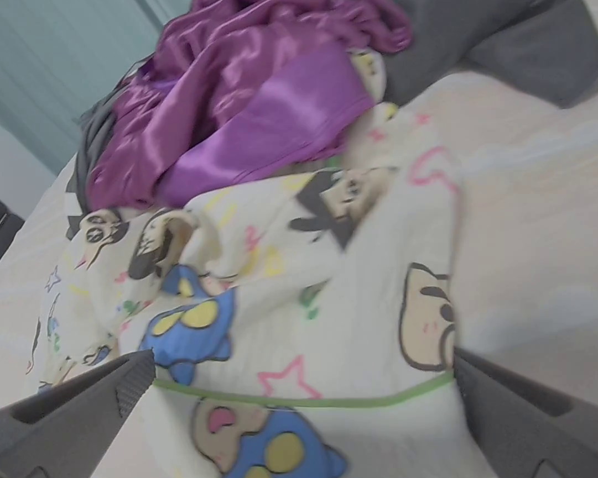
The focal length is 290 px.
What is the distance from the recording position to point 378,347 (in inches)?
3.47

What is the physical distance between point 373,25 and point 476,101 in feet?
0.245

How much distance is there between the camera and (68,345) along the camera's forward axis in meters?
0.117

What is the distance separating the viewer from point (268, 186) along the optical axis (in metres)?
0.112

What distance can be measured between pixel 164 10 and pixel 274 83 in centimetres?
146.0

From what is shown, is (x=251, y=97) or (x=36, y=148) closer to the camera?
(x=251, y=97)

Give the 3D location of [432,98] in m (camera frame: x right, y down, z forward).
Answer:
(0.085, -0.086, 0.157)

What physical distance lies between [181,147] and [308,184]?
0.237ft

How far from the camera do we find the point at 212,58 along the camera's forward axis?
13.0 cm

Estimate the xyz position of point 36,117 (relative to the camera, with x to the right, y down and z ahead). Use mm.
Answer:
(-1842, -813, 1422)

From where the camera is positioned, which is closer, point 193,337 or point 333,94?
point 193,337

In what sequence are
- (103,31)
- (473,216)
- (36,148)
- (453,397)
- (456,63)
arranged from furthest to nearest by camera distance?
(36,148), (103,31), (456,63), (473,216), (453,397)

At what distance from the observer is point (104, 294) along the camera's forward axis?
4.76 inches

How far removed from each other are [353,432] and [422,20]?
21.3cm

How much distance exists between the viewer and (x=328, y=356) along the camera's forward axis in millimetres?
92

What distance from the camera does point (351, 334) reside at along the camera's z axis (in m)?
0.092

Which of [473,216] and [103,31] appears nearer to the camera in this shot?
[473,216]

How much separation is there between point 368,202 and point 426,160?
0.029 meters

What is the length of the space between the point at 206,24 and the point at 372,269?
16.8 cm

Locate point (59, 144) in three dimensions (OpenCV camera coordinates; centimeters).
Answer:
(-177.2, -66.7, 163.0)

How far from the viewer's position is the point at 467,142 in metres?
0.130

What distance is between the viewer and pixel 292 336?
0.098 meters

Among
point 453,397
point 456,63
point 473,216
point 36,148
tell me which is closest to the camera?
point 453,397
